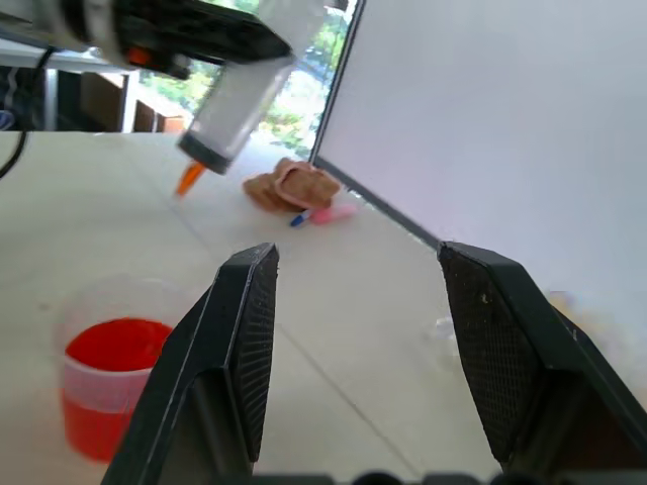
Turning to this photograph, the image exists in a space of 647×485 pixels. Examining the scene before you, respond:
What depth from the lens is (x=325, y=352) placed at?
1.455 ft

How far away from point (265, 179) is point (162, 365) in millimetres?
607

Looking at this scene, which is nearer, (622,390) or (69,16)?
(622,390)

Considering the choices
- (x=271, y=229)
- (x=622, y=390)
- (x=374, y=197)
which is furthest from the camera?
(x=374, y=197)

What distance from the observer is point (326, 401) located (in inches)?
15.31

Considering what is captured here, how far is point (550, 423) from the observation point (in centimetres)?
6.2

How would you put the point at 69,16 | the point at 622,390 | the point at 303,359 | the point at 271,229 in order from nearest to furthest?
the point at 622,390 → the point at 69,16 → the point at 303,359 → the point at 271,229

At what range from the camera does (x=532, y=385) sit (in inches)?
2.40

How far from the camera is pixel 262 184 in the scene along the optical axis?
2.108ft

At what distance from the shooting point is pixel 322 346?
1.482 ft

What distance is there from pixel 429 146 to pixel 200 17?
2.030 feet

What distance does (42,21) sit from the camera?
22.8cm

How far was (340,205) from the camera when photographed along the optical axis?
0.762 m

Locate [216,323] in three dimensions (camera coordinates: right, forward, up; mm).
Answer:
(-17, 67, -13)

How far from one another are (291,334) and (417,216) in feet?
1.488

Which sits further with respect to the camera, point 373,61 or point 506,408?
point 373,61

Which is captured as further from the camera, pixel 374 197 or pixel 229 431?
pixel 374 197

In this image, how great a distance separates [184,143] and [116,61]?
65mm

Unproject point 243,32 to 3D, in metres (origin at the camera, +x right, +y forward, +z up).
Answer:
(-0.044, 0.240, 0.128)

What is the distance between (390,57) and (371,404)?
69.1 cm

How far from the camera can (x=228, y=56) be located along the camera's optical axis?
0.814 feet

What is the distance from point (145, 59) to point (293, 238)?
0.424 m

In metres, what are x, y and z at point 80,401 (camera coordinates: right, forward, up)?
(-0.147, 0.248, -0.099)
